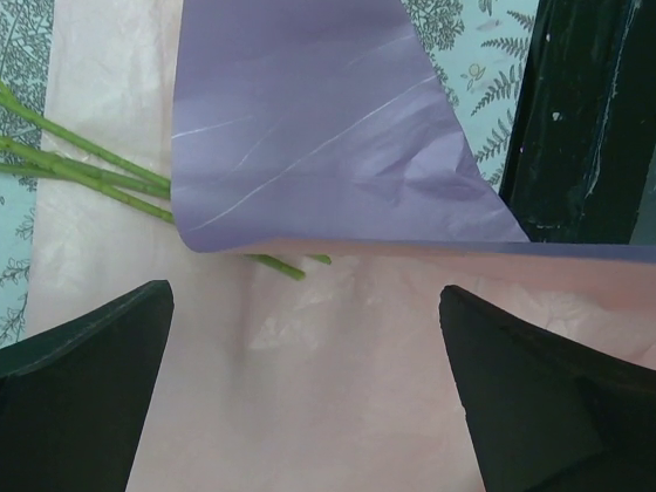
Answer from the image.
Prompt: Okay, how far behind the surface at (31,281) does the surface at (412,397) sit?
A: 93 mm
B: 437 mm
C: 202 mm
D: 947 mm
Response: A

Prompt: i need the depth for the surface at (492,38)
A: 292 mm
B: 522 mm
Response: A

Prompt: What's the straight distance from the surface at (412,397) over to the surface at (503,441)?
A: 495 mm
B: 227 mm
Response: B

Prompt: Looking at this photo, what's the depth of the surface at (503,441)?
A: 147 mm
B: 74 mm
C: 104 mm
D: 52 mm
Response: C

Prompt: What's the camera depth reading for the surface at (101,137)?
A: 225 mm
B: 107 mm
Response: A

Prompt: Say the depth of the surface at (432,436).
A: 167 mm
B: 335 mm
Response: B

